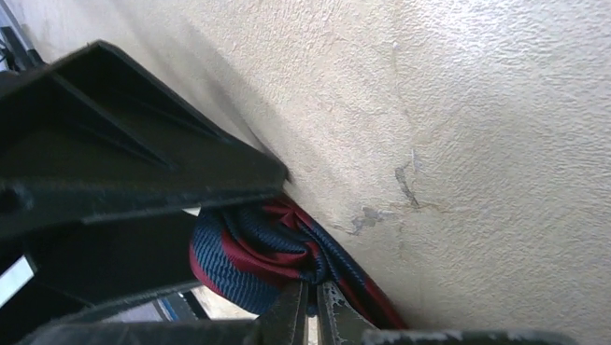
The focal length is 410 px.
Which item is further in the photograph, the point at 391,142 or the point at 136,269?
the point at 136,269

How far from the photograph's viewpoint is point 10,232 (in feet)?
0.366

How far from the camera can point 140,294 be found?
163 millimetres

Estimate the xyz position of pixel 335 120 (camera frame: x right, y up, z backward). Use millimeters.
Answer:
(9, 15, -119)

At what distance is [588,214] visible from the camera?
7.4 cm

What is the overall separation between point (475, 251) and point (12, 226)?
0.121 meters

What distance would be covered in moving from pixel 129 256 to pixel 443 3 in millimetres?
154

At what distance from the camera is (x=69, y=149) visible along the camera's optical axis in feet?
0.426

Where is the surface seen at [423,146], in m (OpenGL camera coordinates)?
(0.029, 0.006, -0.098)

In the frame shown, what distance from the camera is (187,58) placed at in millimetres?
178

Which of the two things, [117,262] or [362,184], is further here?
[117,262]

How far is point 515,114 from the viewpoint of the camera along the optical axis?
7.8 centimetres

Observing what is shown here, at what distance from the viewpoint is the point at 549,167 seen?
0.076 metres

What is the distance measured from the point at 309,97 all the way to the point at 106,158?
67 mm

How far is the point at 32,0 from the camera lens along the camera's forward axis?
373 mm

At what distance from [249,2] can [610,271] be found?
11.9cm
